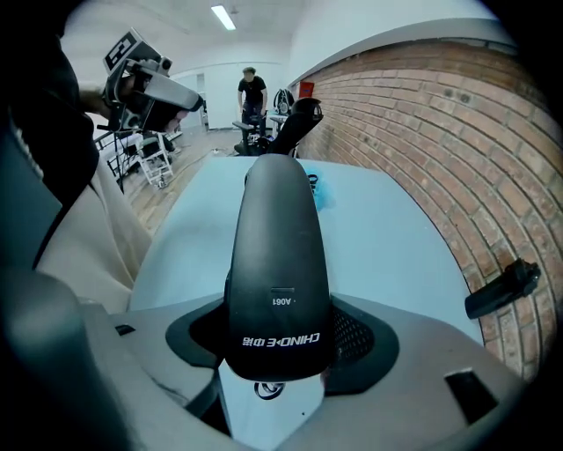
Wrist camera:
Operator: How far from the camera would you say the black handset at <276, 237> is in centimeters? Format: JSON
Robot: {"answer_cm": 9.1}
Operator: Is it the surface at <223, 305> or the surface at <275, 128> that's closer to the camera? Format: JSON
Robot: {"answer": "surface at <223, 305>"}
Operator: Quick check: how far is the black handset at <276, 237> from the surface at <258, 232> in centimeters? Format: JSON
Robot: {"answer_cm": 1.4}
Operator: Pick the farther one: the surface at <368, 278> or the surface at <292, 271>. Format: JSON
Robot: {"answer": "surface at <368, 278>"}
